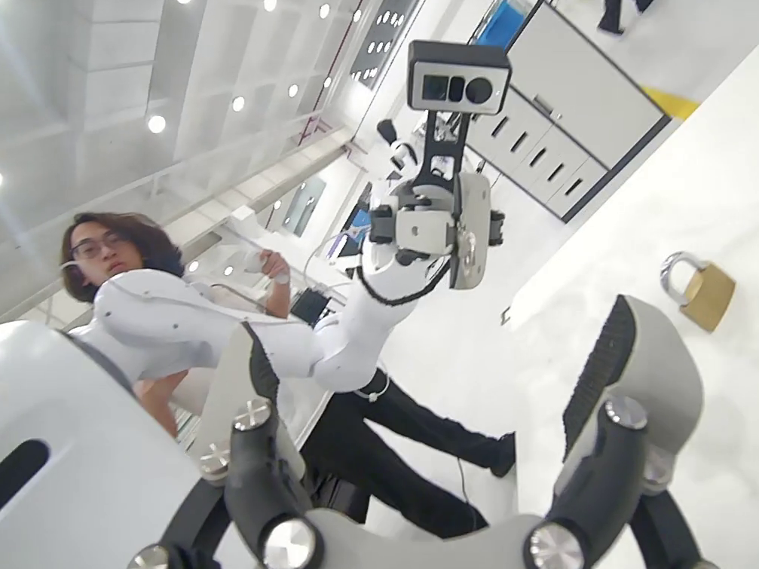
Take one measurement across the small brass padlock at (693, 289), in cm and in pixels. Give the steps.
True size: about 4.5 cm
Opposite edges: (678, 309), (714, 263)
Size in pixels = sqrt((714 - 678)^2 + (309 - 263)^2) = 58 px
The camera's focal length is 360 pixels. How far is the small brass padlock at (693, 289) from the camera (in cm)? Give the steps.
Distance from the camera = focal length * true size / size in pixels = 360 * 4.5 / 58 = 27.9 cm
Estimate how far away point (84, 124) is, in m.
3.010
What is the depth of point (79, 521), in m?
0.261
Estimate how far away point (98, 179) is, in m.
3.455
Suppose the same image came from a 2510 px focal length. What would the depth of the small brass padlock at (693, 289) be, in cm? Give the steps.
Distance from the camera = focal length * true size / size in pixels = 2510 * 4.5 / 58 = 194.7 cm
